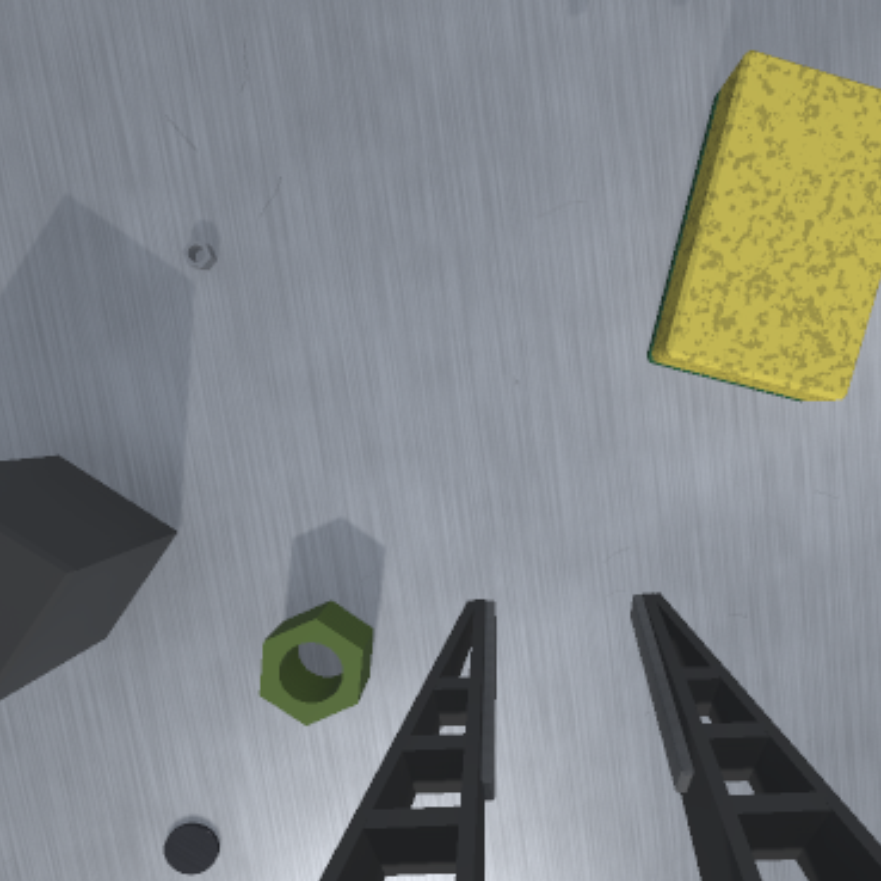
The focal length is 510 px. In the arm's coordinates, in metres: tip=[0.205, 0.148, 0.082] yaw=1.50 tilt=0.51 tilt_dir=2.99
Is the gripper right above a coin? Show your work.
Coin: at (192, 848)
Going straight down, the gripper lands at: (527, 513)
Offset right in the picture ≈ -0.154 m
Offset up in the picture ≈ -0.141 m
Picture right, in the arm's axes = (cos(yaw), sin(yaw)) = (cos(1.50), sin(1.50)) = (0.071, 0.997)
Picture up, in the arm's axes = (-sin(yaw), cos(yaw)) = (-0.997, 0.071)
Move = offset right · picture right + offset up · picture up = -0.154 · (0.071, 0.997) + (-0.141) · (-0.997, 0.071) = (0.130, -0.164) m
New position = tip + move = (0.205, 0.148) + (0.130, -0.164) = (0.335, -0.016) m
Length of the move = √(0.130² + (-0.164)²) = 0.209 m
Lined up (within 0.02 m)? 0.209 ≥ 0.02, so no
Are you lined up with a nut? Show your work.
Nut: at (304, 684)
Going straight down, the gripper lands at: (527, 513)
Offset right in the picture ≈ -0.097 m
Offset up in the picture ≈ -0.065 m
Picture right, in the arm's axes = (cos(yaw), sin(yaw)) = (cos(1.50), sin(1.50)) = (0.071, 0.997)
Picture up, in the arm's axes = (-sin(yaw), cos(yaw)) = (-0.997, 0.071)
Move = offset right · picture right + offset up · picture up = -0.097 · (0.071, 0.997) + (-0.065) · (-0.997, 0.071) = (0.058, -0.101) m
New position = tip + move = (0.205, 0.148) + (0.058, -0.101) = (0.263, 0.047) m
Length of the move = √(0.058² + (-0.101)²) = 0.116 m
Lined up (within 0.02 m)? 0.116 ≥ 0.02, so no
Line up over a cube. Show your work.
Cube: at (15, 571)
Going straight down, the gripper lands at: (527, 513)
Offset right in the picture ≈ -0.164 m
Offset up in the picture ≈ 0.001 m
Picture right, in the arm's axes = (cos(yaw), sin(yaw)) = (cos(1.50), sin(1.50)) = (0.071, 0.997)
Picture up, in the arm's axes = (-sin(yaw), cos(yaw)) = (-0.997, 0.071)
Move = offset right · picture right + offset up · picture up = -0.164 · (0.071, 0.997) + 0.001 · (-0.997, 0.071) = (-0.013, -0.163) m
New position = tip + move = (0.205, 0.148) + (-0.013, -0.163) = (0.192, -0.015) m
Length of the move = √((-0.013)² + (-0.163)²) = 0.164 m
Lined up already (within 0.02 m)? 0.164 ≥ 0.02, so no
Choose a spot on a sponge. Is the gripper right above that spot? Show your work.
Sponge: at (786, 230)
Going straight down, the gripper lands at: (527, 513)
Offset right in the picture ≈ 0.098 m
Offset up in the picture ≈ 0.106 m
Picture right, in the arm's axes = (cos(yaw), sin(yaw)) = (cos(1.50), sin(1.50)) = (0.071, 0.997)
Picture up, in the arm's axes = (-sin(yaw), cos(yaw)) = (-0.997, 0.071)
Move = offset right · picture right + offset up · picture up = 0.098 · (0.071, 0.997) + 0.106 · (-0.997, 0.071) = (-0.099, 0.105) m
New position = tip + move = (0.205, 0.148) + (-0.099, 0.105) = (0.106, 0.253) m
Length of the move = √((-0.099)² + 0.105²) = 0.144 m
Lined up (within 0.02 m)? 0.144 ≥ 0.02, so no
